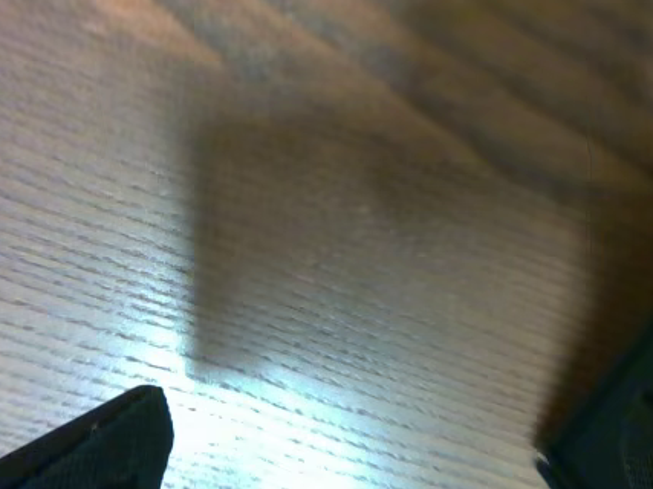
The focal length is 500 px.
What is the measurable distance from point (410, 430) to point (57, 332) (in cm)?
9.8

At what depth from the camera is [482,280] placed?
0.441 feet

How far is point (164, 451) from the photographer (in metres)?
0.10

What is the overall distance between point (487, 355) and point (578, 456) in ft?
0.15

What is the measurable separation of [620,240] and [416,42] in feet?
0.26

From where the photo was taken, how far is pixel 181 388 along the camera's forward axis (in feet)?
0.46

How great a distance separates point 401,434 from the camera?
0.466 ft

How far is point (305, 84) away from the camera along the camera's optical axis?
12.6cm

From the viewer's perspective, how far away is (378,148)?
0.422 feet

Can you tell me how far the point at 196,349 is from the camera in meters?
0.14

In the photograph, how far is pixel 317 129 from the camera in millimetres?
128

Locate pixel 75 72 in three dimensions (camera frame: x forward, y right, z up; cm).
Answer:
(12.7, -5.9, 4.1)

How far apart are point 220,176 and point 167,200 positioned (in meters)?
0.01

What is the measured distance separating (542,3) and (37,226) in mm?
140

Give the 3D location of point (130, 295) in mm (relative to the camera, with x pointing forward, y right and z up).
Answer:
(135, -50, -13)

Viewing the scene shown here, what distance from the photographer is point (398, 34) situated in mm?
124

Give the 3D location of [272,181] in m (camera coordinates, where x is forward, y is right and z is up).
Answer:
(0.130, -0.013, 0.016)

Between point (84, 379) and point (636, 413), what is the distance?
0.431 ft
